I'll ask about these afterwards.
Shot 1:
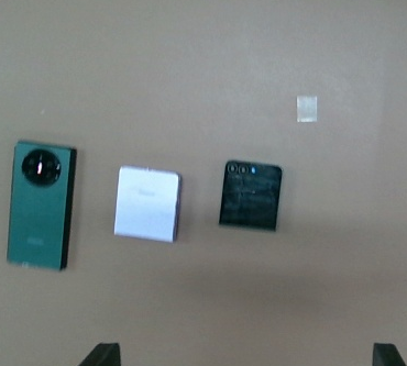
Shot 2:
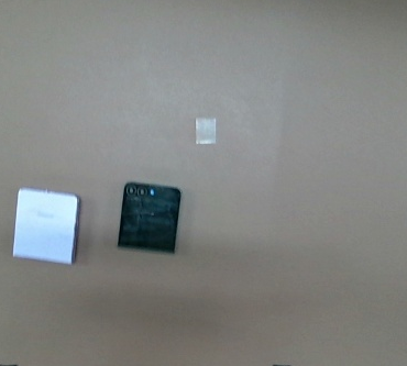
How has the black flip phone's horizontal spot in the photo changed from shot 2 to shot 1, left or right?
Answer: Right
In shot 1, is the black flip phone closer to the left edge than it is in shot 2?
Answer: No
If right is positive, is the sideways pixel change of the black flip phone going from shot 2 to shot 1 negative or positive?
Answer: Positive
